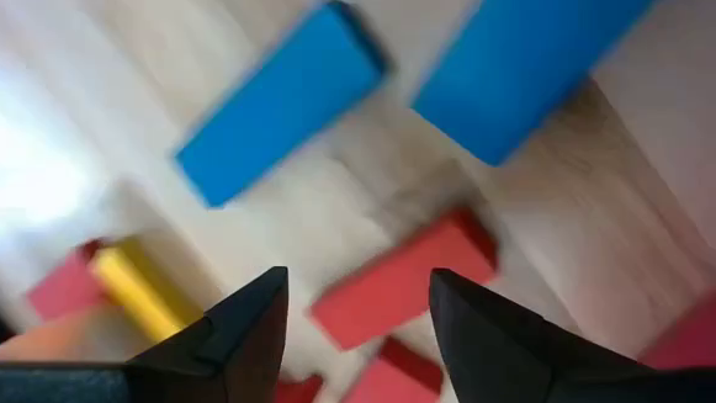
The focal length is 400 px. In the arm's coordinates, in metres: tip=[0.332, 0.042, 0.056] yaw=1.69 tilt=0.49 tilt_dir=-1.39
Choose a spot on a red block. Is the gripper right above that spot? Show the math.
Red block: pixel (404, 280)
Where the gripper would land: (412, 226)
Error right in the image ≈ 0.001 m
Error up in the image ≈ -0.016 m
Image right, in the arm's axes = (cos(yaw), sin(yaw)) = (cos(1.69), sin(1.69)) = (-0.119, 0.993)
Image up, in the arm's axes = (-sin(yaw), cos(yaw)) = (-0.993, -0.119)
Move = error right × image right + error up × image up = 0.001 × (-0.119, 0.993) + (-0.016) × (-0.993, -0.119) = (0.016, 0.003) m
Goal = tip + move = (0.332, 0.042) + (0.016, 0.003) = (0.348, 0.045) m
Length of the move = √(0.016² + 0.003²) = 0.016 m
Lined up (within 0.02 m)? 0.016 < 0.02, so yes
